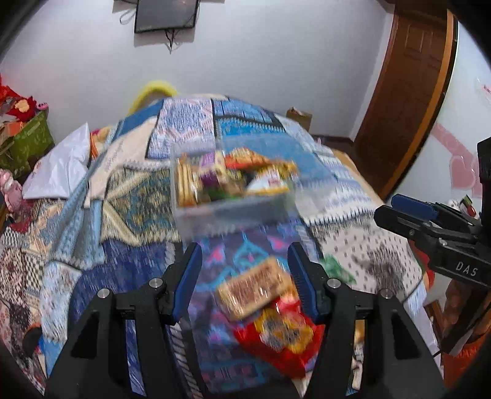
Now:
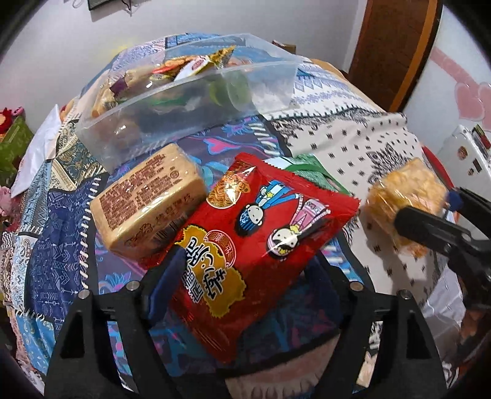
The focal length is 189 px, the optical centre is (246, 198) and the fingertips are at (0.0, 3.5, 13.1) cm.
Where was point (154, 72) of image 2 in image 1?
[229, 166]
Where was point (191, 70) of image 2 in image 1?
[268, 184]
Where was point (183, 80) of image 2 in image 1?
[264, 196]
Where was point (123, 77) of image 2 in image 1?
[215, 174]
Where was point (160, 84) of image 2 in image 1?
[240, 188]
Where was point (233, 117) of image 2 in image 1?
[283, 216]
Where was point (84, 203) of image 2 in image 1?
[162, 266]
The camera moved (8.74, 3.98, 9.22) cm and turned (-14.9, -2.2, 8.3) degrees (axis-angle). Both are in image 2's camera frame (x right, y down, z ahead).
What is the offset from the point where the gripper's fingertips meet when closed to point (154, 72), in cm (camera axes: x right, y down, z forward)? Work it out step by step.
Same point in image 1: (229, 166)
Lens distortion: too large to triangulate
Depth ≈ 17.7 cm
Right of the camera ≈ -11.5 cm
Down from the camera ≈ -15.8 cm
From the fingertips = (right, down, depth) − fingertips = (-11.5, -15.8, 17.7) − (0.0, 3.5, 13.1) = (-11.5, -19.3, 4.6) cm
If I closed now, would that point be between the fingertips? no
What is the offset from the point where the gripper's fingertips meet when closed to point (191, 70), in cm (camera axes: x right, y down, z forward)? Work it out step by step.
Same point in image 1: (268, 184)
Lens distortion: too large to triangulate
Depth ≈ 15.2 cm
Right of the camera ≈ -5.5 cm
Down from the camera ≈ -12.8 cm
From the fingertips = (right, down, depth) − fingertips = (-5.5, -12.8, 15.2) − (0.0, 3.5, 13.1) = (-5.5, -16.3, 2.1) cm
If I closed now, would that point be between the fingertips? no
